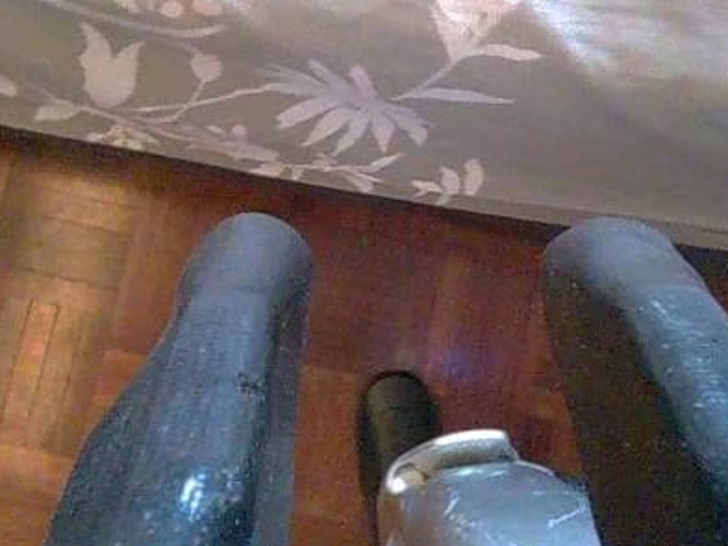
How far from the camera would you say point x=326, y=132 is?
The camera is 0.355 m from point x=326, y=132.
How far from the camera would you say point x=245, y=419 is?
The camera is 0.063 m from point x=245, y=419.
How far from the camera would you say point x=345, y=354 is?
The camera is 0.677 m from point x=345, y=354.
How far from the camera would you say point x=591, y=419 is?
The camera is 0.089 m from point x=591, y=419.
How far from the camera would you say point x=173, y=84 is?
The camera is 0.331 m from point x=173, y=84.
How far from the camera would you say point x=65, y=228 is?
The camera is 0.667 m from point x=65, y=228.
